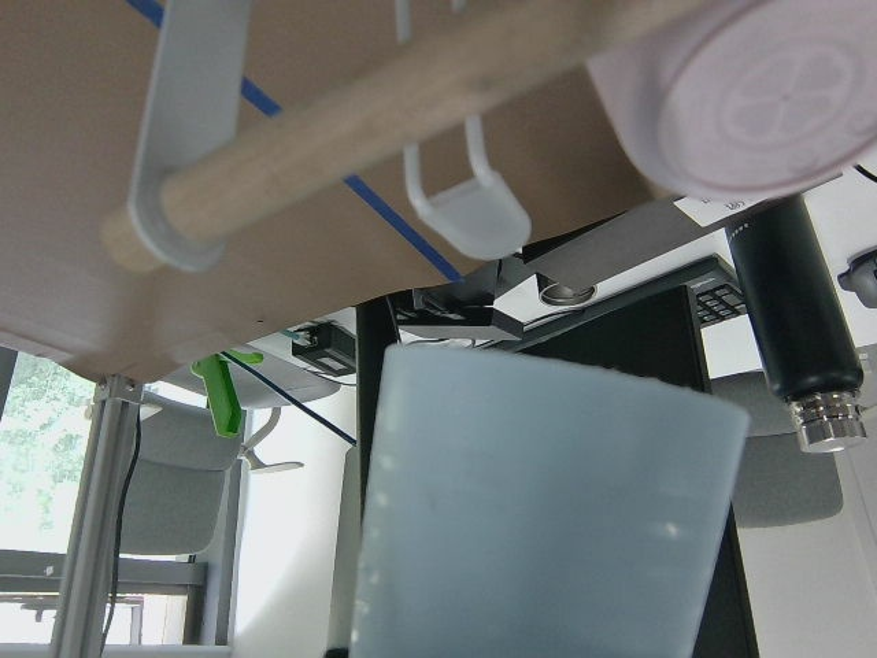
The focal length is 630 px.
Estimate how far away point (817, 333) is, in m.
0.514
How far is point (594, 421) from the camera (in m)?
0.103
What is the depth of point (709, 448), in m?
0.111
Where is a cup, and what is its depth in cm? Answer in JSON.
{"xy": [548, 507], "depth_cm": 10.3}
